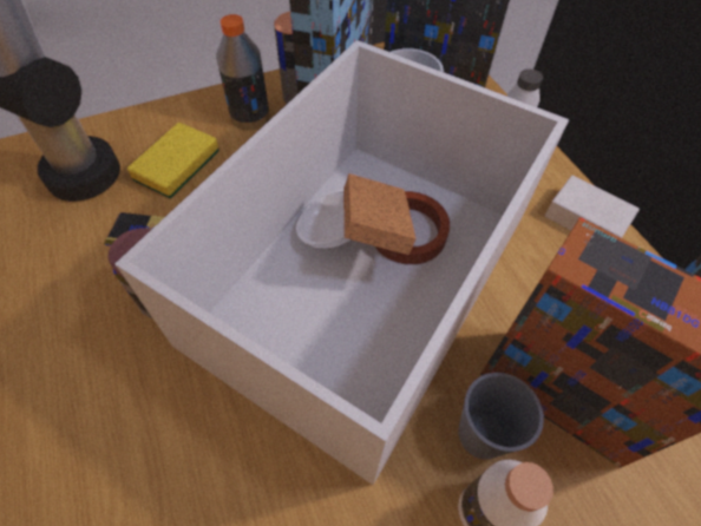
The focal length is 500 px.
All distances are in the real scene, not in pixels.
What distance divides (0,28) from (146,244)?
28.8 centimetres

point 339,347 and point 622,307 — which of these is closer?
point 622,307

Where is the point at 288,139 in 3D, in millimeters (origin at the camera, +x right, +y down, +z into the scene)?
(-69, -137, 542)

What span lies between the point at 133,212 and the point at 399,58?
1.296 ft

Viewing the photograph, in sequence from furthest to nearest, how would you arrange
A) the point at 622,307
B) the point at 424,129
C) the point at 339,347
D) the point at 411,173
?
the point at 411,173, the point at 424,129, the point at 339,347, the point at 622,307

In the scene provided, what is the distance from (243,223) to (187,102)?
1.135ft

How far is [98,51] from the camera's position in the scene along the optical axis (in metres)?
2.03

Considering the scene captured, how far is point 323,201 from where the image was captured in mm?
648

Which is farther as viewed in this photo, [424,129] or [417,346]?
[424,129]

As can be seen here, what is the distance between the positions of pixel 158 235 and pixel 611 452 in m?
0.47

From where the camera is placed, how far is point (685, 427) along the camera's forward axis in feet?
1.27

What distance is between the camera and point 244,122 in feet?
2.39

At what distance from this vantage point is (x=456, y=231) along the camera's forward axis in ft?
2.10

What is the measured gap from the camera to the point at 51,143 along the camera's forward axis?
1.962 feet

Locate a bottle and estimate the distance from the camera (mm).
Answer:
(505, 500), 370 mm

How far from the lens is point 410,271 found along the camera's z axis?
0.61 meters

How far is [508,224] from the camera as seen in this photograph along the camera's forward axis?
1.437 feet

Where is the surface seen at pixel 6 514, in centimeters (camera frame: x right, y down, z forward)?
(-31.7, 23.1, 46.3)
